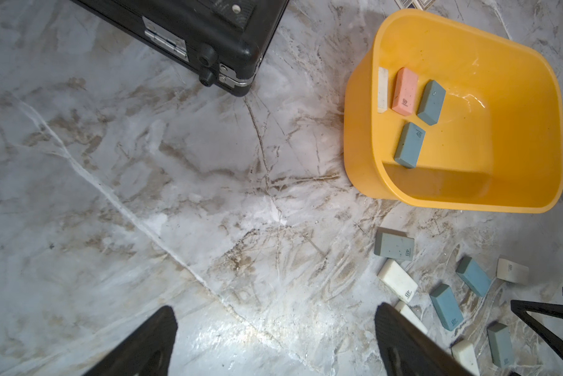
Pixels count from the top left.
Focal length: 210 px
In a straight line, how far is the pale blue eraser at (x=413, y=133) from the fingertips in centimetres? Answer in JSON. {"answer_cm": 24.4}
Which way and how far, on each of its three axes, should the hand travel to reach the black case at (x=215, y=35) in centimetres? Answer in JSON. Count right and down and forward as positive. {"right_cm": -4.2, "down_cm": -11.4, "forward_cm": 11.6}
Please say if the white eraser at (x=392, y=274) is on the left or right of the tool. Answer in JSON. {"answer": "right"}
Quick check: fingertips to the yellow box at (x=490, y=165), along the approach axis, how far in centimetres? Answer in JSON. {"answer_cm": 20.2}
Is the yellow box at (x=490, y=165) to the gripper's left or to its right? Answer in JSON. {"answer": "right"}
